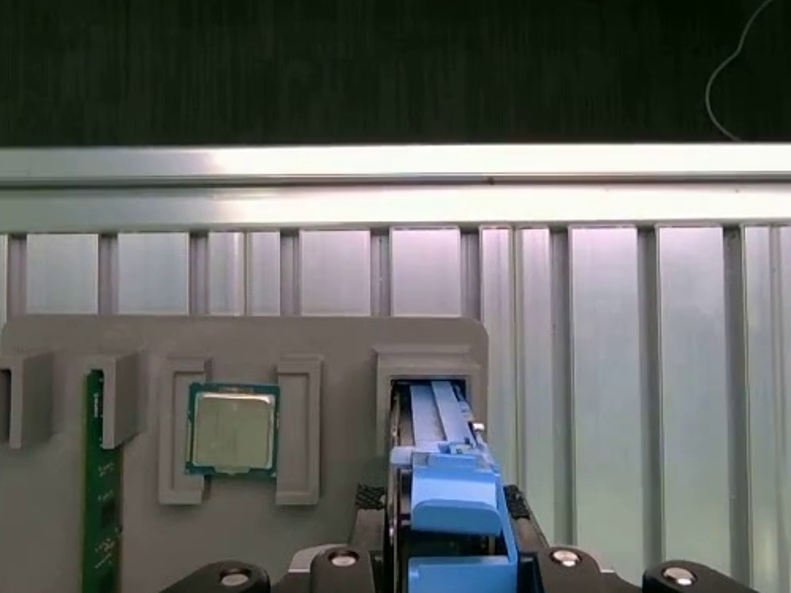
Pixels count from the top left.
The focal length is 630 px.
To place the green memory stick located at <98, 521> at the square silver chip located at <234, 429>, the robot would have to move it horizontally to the right in the image.
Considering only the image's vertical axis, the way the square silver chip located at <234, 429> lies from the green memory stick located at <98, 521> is up.
